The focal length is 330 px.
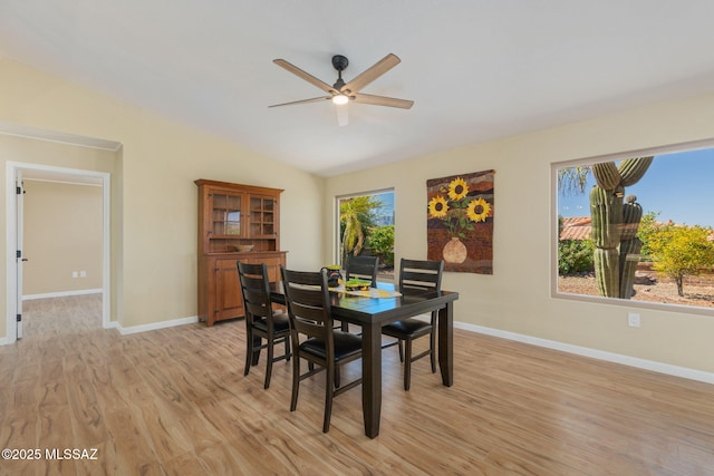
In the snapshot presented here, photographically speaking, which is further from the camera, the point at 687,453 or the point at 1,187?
the point at 1,187

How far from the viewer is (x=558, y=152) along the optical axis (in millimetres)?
3418

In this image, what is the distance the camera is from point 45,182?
6.24 metres

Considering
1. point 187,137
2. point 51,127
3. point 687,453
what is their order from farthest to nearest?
point 187,137 > point 51,127 > point 687,453

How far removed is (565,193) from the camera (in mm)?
3494

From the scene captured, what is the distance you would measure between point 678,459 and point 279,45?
380 centimetres

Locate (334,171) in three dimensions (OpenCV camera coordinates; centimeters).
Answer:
(-41, -119, 578)

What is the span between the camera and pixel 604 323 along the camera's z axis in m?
3.16

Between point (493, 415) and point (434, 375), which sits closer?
point (493, 415)

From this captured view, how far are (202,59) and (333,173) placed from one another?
3.08 meters

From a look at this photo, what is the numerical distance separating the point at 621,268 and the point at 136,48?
16.6ft

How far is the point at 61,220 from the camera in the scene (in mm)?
6457

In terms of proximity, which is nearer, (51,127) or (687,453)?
(687,453)

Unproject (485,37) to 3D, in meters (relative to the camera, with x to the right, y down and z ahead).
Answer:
(0.91, -1.42, 2.30)

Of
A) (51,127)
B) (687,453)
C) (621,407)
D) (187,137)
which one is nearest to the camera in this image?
(687,453)

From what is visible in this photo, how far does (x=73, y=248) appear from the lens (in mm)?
6609

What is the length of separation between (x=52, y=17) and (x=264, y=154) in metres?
2.84

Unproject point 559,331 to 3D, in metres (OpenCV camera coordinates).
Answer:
(2.13, 0.98, 3.42)

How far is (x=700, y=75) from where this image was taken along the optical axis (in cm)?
245

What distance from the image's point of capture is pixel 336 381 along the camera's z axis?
2588mm

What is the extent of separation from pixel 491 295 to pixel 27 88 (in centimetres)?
569

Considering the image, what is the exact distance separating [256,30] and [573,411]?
12.0 ft

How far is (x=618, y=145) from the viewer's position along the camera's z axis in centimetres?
307
